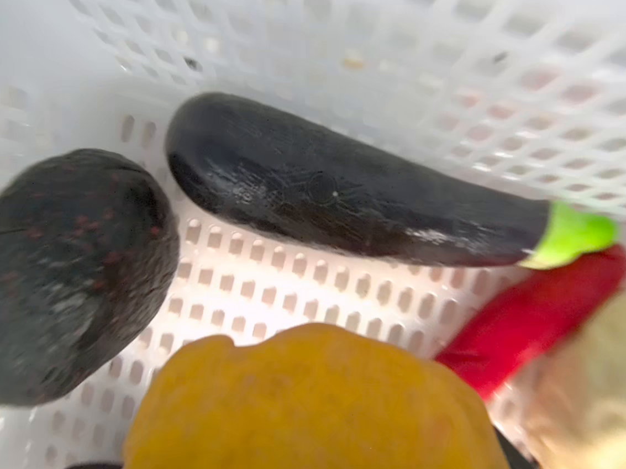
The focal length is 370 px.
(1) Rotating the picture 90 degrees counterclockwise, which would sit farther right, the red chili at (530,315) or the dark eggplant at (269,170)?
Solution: The red chili
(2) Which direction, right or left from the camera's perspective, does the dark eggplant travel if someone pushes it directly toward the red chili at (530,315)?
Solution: Right
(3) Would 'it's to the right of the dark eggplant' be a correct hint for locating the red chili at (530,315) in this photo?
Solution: Yes
